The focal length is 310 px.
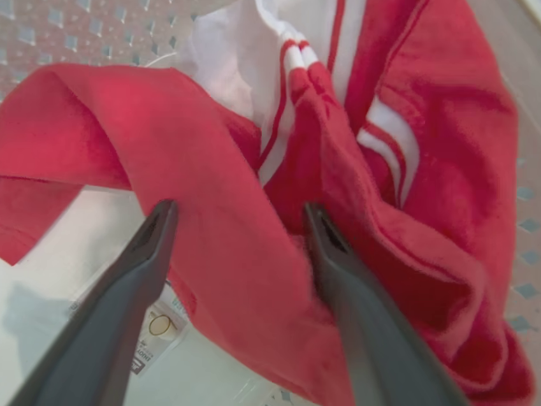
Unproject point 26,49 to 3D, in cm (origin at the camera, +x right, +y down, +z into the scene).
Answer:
(-7.9, -5.0, 8.9)

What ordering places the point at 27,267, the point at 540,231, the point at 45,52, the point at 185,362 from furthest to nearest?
the point at 185,362, the point at 27,267, the point at 540,231, the point at 45,52

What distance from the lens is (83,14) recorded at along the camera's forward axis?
96 mm

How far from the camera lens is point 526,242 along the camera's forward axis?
0.464 feet

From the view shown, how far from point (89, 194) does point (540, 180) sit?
21.1 cm

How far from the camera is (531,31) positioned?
0.10 metres

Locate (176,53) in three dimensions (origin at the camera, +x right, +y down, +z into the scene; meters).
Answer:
(-0.045, -0.072, 0.143)

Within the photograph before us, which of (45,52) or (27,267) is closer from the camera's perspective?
(45,52)

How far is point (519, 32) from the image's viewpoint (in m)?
0.10

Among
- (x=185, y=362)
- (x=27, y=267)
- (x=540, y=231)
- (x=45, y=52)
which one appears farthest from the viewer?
(x=185, y=362)

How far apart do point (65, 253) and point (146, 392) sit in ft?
0.33

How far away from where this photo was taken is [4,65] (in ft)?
0.28

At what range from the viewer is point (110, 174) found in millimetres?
122

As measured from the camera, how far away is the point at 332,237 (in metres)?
0.10

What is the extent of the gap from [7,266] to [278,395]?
0.18 metres

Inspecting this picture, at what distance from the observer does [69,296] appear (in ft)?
0.56

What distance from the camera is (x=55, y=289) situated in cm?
16.7

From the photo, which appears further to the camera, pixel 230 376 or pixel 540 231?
pixel 230 376

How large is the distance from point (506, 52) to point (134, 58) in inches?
5.52

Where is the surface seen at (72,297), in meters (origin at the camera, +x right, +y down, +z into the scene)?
(-0.115, 0.056, 0.170)

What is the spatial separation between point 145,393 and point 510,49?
24.4 cm
